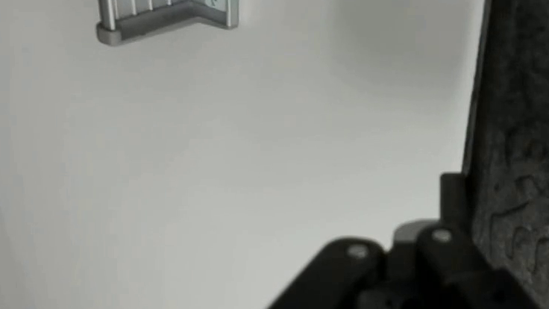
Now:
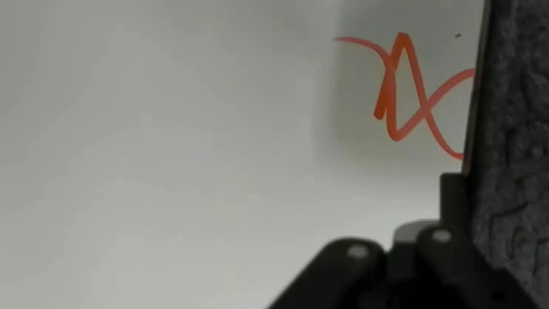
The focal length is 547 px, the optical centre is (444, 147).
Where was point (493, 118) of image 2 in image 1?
moved
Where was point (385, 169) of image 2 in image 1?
out of view
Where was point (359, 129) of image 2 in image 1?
hidden
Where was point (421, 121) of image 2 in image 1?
out of view
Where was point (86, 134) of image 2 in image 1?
hidden
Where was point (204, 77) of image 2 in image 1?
hidden
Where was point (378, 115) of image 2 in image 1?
hidden
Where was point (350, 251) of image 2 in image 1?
on the gripper
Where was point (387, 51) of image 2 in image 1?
out of view
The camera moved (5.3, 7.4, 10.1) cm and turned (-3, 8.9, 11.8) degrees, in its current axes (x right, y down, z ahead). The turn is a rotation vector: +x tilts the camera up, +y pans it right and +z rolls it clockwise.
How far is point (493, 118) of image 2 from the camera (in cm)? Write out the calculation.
In image 1: it moved, so can't triangulate
Depth by eye ≈ 15.3 cm
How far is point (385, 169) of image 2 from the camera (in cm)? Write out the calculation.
In image 1: out of view, so can't triangulate
Depth by eye ≈ 28.0 cm
